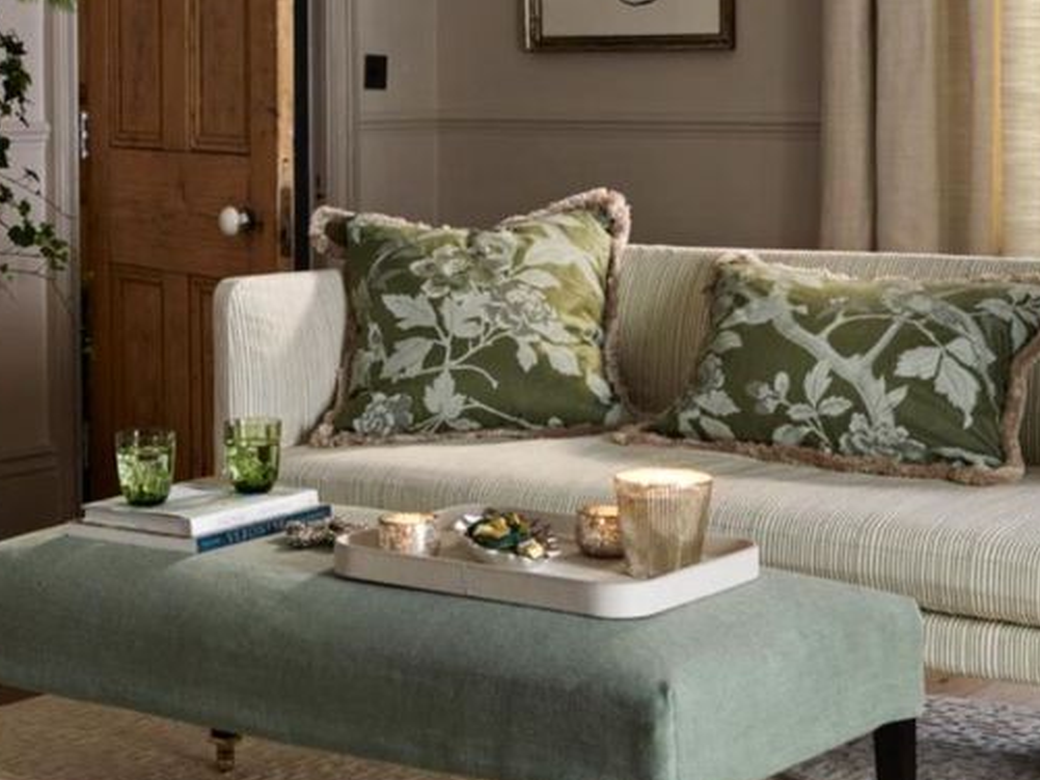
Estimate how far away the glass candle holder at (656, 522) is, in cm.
300.4
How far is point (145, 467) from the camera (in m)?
3.496
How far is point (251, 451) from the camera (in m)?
3.580
